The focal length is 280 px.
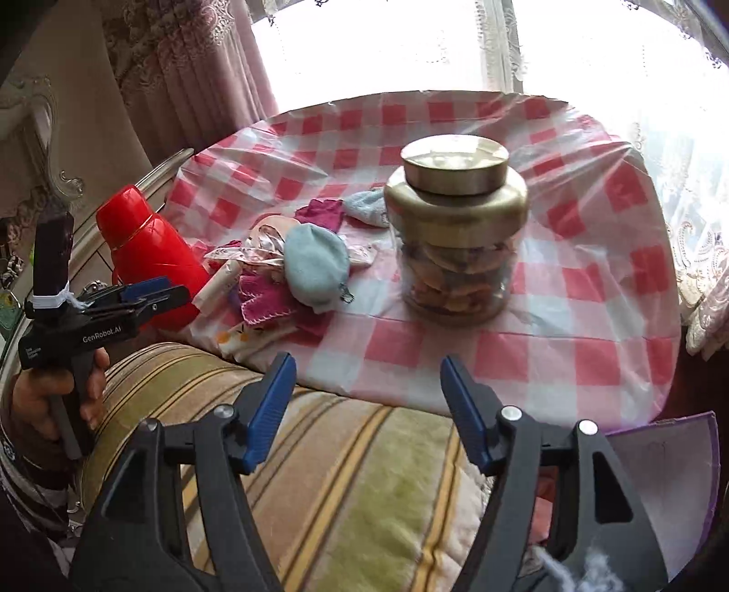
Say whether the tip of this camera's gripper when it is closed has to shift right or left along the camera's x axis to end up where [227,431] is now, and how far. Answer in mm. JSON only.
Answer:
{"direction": "left", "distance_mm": 43}

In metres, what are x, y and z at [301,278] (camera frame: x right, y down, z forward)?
(-0.074, -0.005, 0.304)

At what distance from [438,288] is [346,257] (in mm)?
125

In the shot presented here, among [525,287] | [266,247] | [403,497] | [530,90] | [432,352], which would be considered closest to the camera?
[403,497]

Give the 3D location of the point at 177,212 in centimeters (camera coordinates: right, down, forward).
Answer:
(-41.6, -15.3, 49.2)

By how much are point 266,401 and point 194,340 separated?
0.358m

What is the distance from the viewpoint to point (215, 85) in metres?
0.521

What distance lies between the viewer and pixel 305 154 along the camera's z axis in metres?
0.641

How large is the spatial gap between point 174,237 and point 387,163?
0.453 meters

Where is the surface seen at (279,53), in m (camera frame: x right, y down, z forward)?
(-0.258, -0.663, 0.575)

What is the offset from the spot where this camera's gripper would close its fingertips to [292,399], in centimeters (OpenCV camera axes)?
(-6.7, 6.4, 9.2)

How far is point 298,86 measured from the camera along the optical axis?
656 millimetres

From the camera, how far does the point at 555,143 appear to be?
36.5cm

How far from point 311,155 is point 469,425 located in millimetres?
691

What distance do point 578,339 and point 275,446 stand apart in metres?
0.304

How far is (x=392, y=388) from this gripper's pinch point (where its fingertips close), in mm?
145

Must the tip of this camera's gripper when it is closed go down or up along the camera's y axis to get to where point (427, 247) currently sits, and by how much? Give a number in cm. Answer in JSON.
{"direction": "up", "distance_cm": 6.9}

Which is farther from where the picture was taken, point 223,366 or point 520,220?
point 223,366

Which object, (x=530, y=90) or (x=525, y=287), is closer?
(x=525, y=287)

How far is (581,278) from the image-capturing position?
0.285 meters

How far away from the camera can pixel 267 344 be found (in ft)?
1.048

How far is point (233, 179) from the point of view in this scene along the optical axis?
552mm

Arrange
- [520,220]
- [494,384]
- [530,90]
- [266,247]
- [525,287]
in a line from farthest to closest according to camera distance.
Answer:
[530,90] > [266,247] > [525,287] > [494,384] > [520,220]

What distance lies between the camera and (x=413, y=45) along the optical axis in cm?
48.5

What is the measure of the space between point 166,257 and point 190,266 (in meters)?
0.049

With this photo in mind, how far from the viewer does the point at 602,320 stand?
238 mm

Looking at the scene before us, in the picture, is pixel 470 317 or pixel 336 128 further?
pixel 336 128
